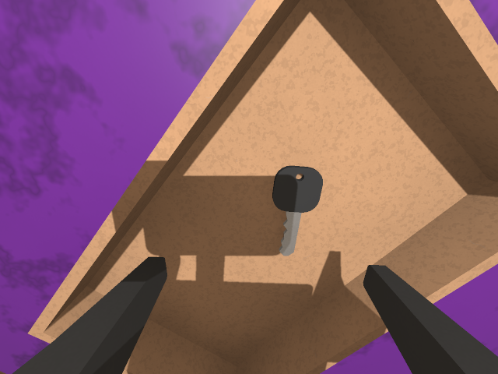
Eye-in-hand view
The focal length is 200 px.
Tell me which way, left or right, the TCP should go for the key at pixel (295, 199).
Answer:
right
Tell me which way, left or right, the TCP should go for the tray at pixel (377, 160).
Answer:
right
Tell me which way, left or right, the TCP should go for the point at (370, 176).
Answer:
right
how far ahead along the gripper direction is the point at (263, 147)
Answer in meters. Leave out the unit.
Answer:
0.030
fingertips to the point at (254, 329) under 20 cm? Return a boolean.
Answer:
True
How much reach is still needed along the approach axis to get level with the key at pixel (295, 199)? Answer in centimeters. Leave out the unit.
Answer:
2.7
